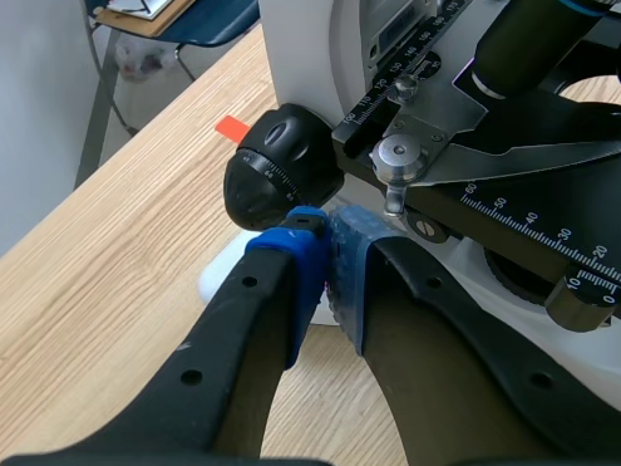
(1) Can you tell if the surface at (x=134, y=315) is closer to the camera than the surface at (x=324, y=106)?
Solution: No.
(2) Of the surface at (x=282, y=395) and the surface at (x=3, y=170), which is a longer way from the camera?
Solution: The surface at (x=3, y=170).
(3) Find a clip and give the pixel.
Solution: (x=513, y=160)
(4) Need depth of the screw at (x=392, y=156) from the camera. I need it in inches.
Solution: 6.1 inches.
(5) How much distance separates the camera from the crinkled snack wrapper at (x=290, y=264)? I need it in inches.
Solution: No crinkled snack wrapper in this image.
